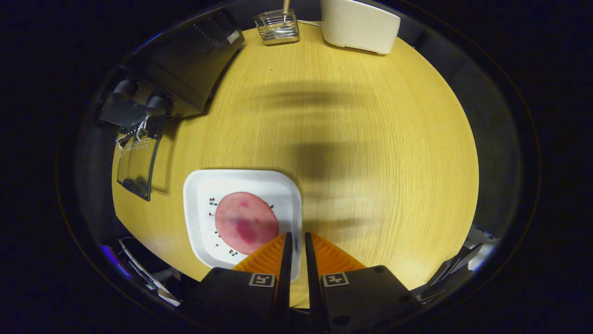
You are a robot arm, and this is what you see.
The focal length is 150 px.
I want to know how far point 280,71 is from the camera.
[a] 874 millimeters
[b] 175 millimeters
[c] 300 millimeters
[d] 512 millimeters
b
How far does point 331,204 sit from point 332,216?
16 millimeters
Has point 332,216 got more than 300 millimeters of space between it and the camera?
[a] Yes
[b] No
b
